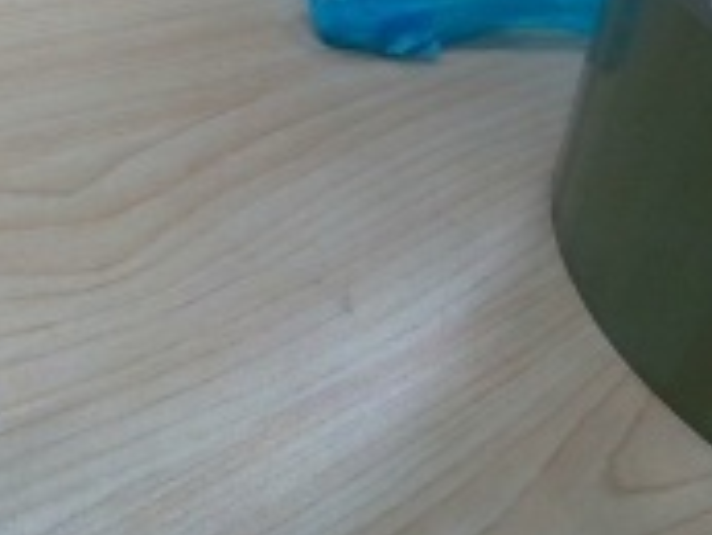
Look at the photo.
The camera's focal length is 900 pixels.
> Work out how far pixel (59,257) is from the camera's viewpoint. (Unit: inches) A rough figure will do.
7 in from the camera.
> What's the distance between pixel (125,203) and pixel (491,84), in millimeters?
Looks like 115 mm.
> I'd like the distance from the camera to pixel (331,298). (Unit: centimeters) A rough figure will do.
Looks like 19 cm.
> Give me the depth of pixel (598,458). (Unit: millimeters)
Approximately 171 mm.
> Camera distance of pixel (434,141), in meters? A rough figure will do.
Roughly 0.23 m.
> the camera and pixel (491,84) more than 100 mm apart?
yes
